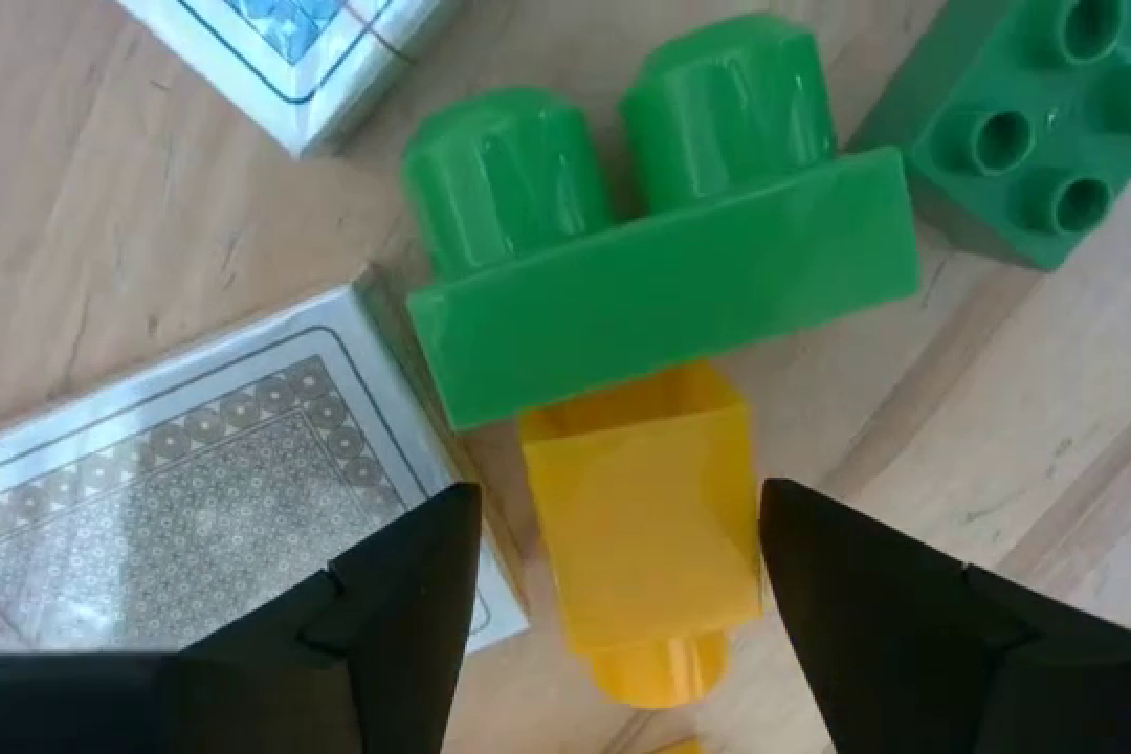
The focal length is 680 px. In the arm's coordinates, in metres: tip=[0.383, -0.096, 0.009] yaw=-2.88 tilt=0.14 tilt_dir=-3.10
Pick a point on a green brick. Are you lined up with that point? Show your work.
Green brick: pixel (1046, 86)
Spot straight below the gripper: (614, 502)
Offset right in the image ≈ 0.051 m
Offset up in the image ≈ 0.062 m
Image right, in the arm's axes = (cos(yaw), sin(yaw)) = (cos(-2.88), sin(-2.88)) = (-0.966, -0.259)
Image up, in the arm's axes = (-sin(yaw), cos(yaw)) = (0.259, -0.966)
Move = offset right × image right + offset up × image up = 0.051 × (-0.966, -0.259) + 0.062 × (0.259, -0.966) = (-0.033, -0.073) m
Goal = tip + move = (0.383, -0.096) + (-0.033, -0.073) = (0.350, -0.169) m
Length of the move = √((-0.033)² + (-0.073)²) = 0.080 m
Lined up (within 0.02 m)? 0.080 ≥ 0.02, so no
